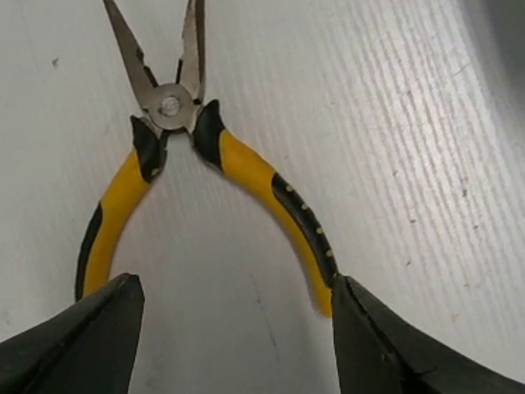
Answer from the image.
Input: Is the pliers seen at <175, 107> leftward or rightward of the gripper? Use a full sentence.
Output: With respect to the fingers, the pliers seen at <175, 107> is located on the left.
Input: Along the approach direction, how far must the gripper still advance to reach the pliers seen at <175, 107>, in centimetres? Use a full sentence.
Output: The approach depth from the fingertips to the pliers seen at <175, 107> is about 9.3 cm.
